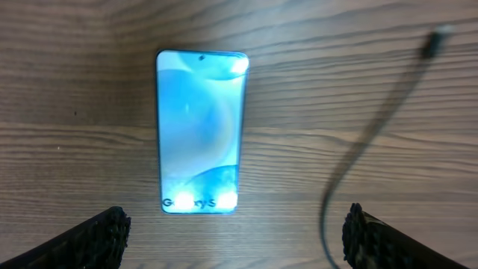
Measured sideways from the fingers, the position of the phone at (202, 79) is 31 millimetres to the left.
In end-effector coordinates, the vertical delta from the gripper's pointing axis to the phone at (202, 79) is 24 millimetres up.
The gripper's remaining advance to be level with the phone at (202, 79) is 131 millimetres.
